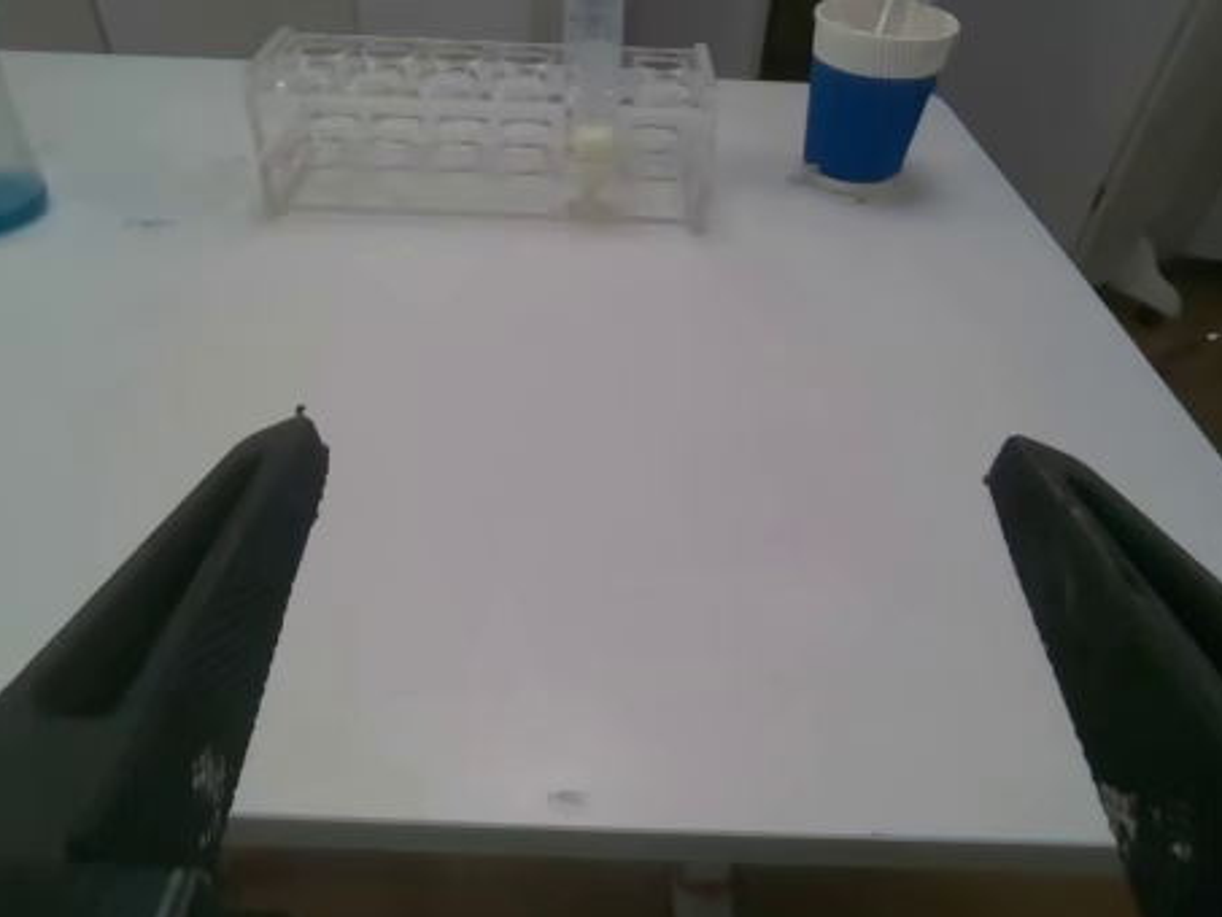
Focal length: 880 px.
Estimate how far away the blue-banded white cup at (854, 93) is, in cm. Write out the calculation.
Actual size ≈ 6.3 cm
Edges: (809, 90), (925, 99)
Apparent size = √((925 - 809)² + (99 - 90)²) = 116 px
Depth = focal length × actual size / apparent size = 880 × 6.3 / 116 = 47.8 cm
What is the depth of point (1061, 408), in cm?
37.3
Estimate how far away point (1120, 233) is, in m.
1.61
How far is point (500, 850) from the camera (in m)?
0.24
